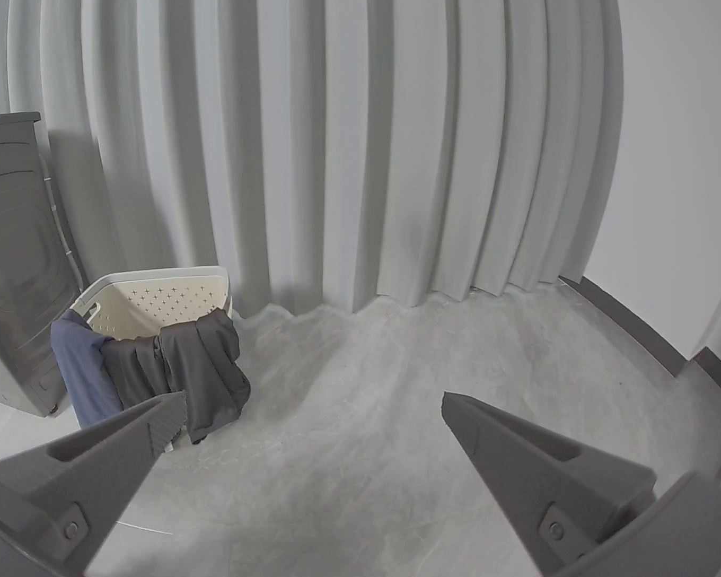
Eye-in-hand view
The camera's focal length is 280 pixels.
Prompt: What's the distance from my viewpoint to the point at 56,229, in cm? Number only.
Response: 50.9

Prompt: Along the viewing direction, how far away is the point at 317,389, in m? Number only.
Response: 0.774

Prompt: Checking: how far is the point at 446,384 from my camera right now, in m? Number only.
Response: 0.825

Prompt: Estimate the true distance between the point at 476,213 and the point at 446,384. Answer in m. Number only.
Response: 0.601

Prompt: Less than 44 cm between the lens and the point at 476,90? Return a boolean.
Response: False

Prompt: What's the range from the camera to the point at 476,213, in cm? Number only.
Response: 97.9

